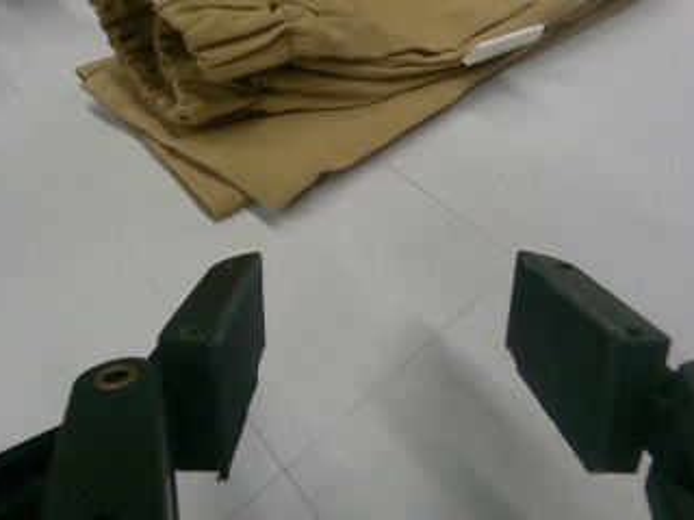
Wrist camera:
How far off is pixel (575, 464) from whoever took this picture? [centimeters] Round it.
11
How far off is pixel (593, 193) from whoever took this picture? [centimeters] Round it.
16
How far off is pixel (103, 343) from whoever took this picture? [centimeters] Round it.
15
How far off is pixel (50, 291) from whoever took this picture? [centimeters] Round it.
16
How far off is pixel (374, 228) from whoever took this picture? [centimeters] Round it.
16
How far off is pixel (304, 319) from whoever took this picture? [centimeters] Round it.
14
How far off is pixel (274, 204) from whoever took this picture? [centimeters] Round it.
16
